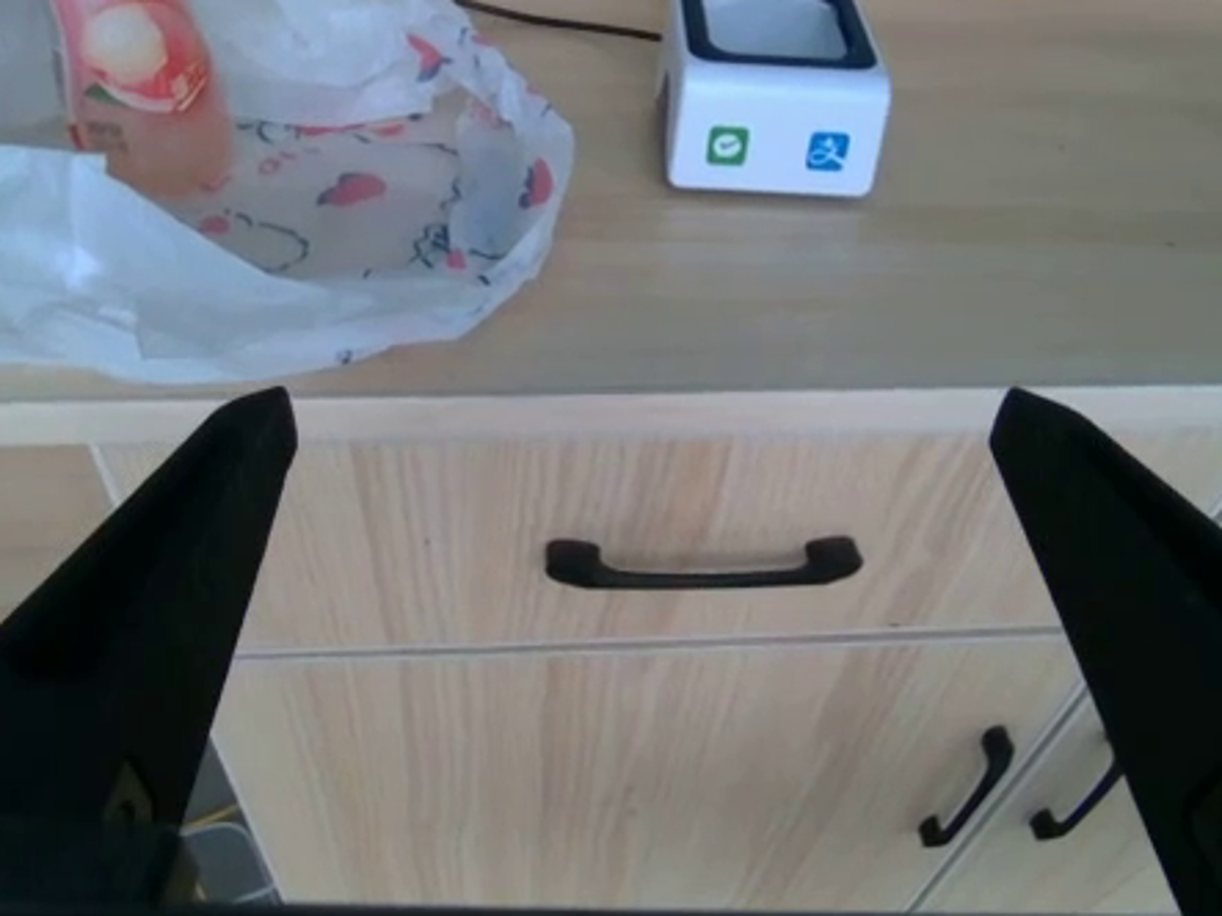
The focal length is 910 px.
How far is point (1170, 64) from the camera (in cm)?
59.8
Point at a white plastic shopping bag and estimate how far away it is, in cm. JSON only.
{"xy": [368, 238], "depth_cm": 38.3}
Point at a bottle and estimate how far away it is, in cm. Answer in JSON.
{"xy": [139, 75], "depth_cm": 37.5}
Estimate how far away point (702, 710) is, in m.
0.476
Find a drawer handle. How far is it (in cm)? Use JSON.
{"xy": [834, 555], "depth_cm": 38.0}
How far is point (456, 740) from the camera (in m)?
0.481
